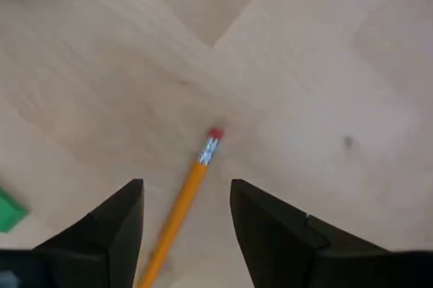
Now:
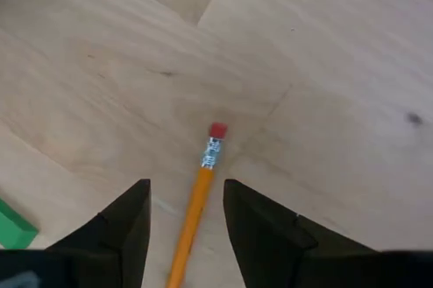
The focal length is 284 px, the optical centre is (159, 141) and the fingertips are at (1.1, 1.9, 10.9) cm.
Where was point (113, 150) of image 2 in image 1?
[120, 140]
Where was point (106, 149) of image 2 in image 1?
[113, 139]
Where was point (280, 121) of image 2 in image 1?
[263, 131]
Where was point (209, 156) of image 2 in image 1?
[206, 154]
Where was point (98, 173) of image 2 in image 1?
[101, 159]
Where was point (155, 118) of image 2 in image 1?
[164, 118]
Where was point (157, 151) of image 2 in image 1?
[160, 146]
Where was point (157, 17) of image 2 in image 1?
[181, 36]
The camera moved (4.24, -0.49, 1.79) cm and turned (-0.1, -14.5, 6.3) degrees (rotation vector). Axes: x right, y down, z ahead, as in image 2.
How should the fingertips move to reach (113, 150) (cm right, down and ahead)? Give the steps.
Match in image 1: (120, 140)
Lens distortion: small
Without the rotation = (120, 140) rotated by (0.1, 14.5, -6.3) degrees = (192, 140)
Disparity in x = 192 − 113 = 79 px
Pixels from centre = 192 − 159 = 33 px
Depth = (focal length × move right − pixels from centre × move ahead) / disparity = (284 × 4.24 − 33 × 1.79) / 79 = (1204.16 − 59.07) / 79 = 1145.09 / 79 = 14.5 cm
Right of the camera = (x − centre x) × depth / focal length = (113 − 159) × 14.5 / 284 = -2.3 cm
Down from the camera = (y − centre y) × depth / focal length = (150 − 141) × 14.5 / 284 = 0.5 cm
From the fingertips = (right, down, depth) − fingertips = (-2.3, 0.5, 14.5) − (1.1, 1.9, 10.9) = (-3.4, -1.4, 3.6) cm
Would closing now pinch that exact spot? no
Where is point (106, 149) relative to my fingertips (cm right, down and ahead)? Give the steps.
Match in image 1: (113, 139)
Lens distortion: small
Without the rotation = (113, 139) rotated by (0.1, 14.5, -6.3) degrees = (185, 140)
Disparity in x = 185 − 106 = 79 px
Pixels from centre = 185 − 159 = 26 px
Depth = (focal length × move right − pixels from centre × move ahead) / disparity = (284 × 4.24 − 26 × 1.79) / 79 = (1204.16 − 46.54) / 79 = 1157.62 / 79 = 14.7 cm
Right of the camera = (x − centre x) × depth / focal length = (106 − 159) × 14.7 / 284 = -2.7 cm
Down from the camera = (y − centre y) × depth / focal length = (149 − 141) × 14.7 / 284 = 0.4 cm
From the fingertips = (right, down, depth) − fingertips = (-2.7, 0.4, 14.7) − (1.1, 1.9, 10.9) = (-3.8, -1.5, 3.8) cm
Would closing now pinch that exact spot? no
